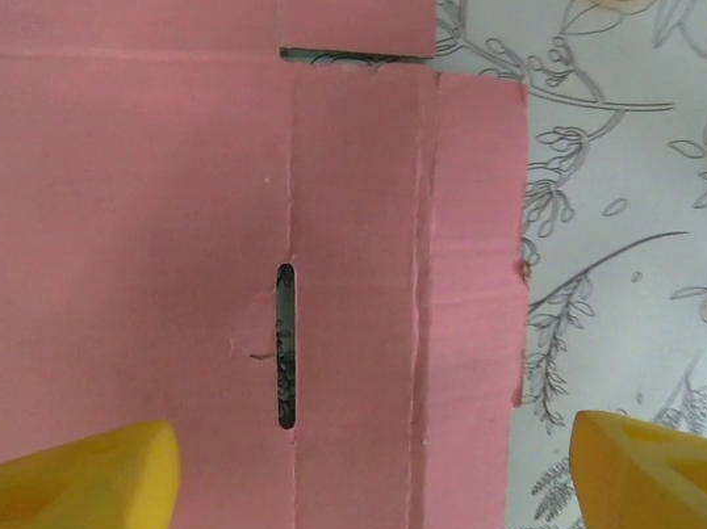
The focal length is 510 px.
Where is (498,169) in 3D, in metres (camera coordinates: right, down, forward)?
(0.036, -0.023, 0.125)

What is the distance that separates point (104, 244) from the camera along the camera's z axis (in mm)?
118

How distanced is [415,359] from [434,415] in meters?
0.016

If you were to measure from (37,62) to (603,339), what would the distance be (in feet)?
0.498

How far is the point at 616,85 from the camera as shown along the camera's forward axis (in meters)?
0.124

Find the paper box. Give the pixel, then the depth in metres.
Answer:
(134, 200), 0.117 metres

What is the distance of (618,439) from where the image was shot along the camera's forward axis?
7.8 centimetres

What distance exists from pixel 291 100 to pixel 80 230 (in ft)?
0.186

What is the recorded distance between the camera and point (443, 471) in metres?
0.136

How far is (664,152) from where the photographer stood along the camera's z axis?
128 millimetres

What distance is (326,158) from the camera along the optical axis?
0.120 meters

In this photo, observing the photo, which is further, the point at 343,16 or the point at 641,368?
the point at 641,368

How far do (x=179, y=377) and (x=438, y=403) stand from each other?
2.56 inches

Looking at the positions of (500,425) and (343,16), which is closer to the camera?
(343,16)

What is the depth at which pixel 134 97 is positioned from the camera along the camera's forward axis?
0.373 ft

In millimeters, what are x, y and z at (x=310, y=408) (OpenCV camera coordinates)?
(-11, 36, 130)

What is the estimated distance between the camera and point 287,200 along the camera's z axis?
0.121 metres
